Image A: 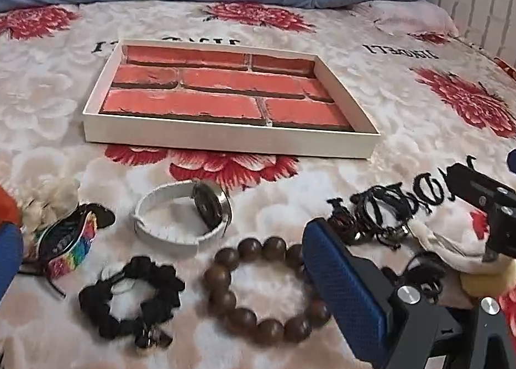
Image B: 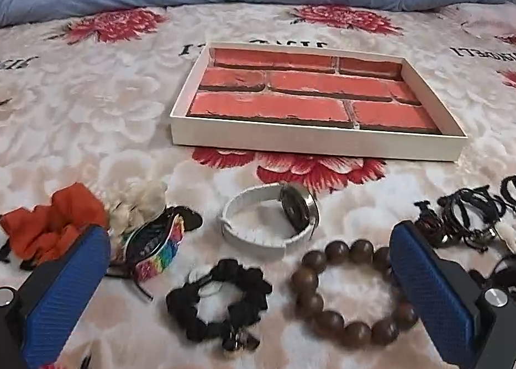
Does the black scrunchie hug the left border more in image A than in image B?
yes
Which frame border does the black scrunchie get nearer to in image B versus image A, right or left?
right
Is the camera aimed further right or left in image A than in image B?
right
